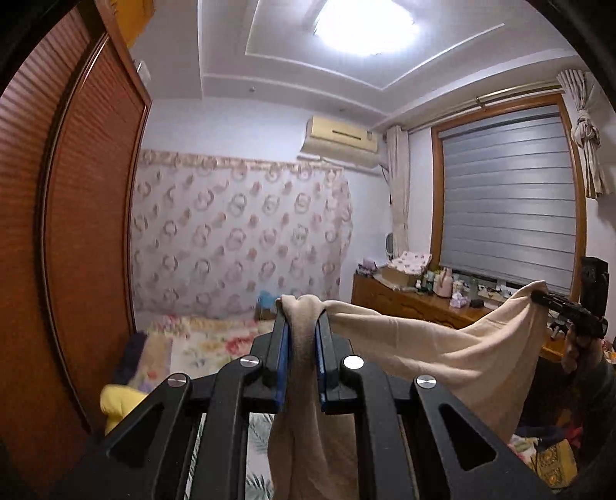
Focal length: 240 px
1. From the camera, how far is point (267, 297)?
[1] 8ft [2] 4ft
[1]
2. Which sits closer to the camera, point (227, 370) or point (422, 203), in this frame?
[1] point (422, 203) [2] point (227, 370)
[2]
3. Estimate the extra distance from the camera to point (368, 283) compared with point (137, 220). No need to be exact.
2ft
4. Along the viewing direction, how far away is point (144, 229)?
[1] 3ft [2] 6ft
[2]
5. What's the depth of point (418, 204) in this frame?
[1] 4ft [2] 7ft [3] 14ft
[2]
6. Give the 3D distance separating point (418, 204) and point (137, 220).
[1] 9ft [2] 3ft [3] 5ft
[1]
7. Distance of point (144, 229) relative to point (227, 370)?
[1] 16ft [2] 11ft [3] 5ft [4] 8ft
[4]
